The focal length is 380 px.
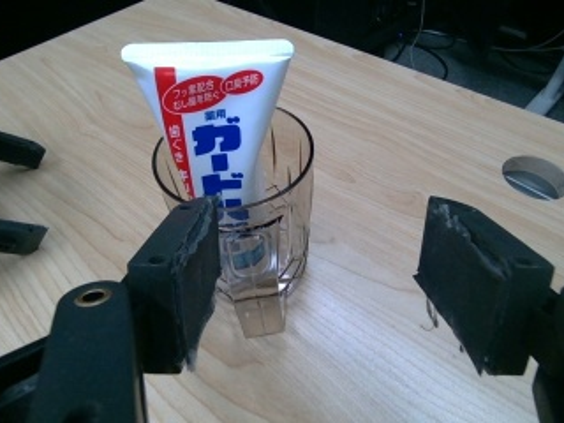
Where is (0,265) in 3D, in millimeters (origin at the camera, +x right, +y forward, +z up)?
(-196, 269, -37)

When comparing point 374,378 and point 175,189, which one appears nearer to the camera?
point 175,189

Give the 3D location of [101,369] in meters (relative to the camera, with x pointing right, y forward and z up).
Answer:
(-0.024, 0.052, -0.021)

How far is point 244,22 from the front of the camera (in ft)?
1.618

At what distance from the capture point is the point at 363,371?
21.2 cm

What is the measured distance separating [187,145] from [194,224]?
0.248 feet

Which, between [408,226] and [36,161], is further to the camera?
[36,161]

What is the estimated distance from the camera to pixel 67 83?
1.365ft

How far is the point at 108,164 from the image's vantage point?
331mm

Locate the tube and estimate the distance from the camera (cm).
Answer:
[212,113], 14.6 cm

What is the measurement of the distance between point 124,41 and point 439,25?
1.661 meters

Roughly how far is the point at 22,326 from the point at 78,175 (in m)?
0.133

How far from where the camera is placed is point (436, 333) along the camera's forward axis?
0.224 metres

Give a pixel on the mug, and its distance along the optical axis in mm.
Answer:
(265, 238), 181 mm

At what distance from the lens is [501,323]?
7.1cm

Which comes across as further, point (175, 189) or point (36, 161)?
point (36, 161)

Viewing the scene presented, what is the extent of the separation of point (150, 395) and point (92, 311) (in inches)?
6.84

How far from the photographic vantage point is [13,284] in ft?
0.848

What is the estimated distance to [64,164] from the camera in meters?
0.333
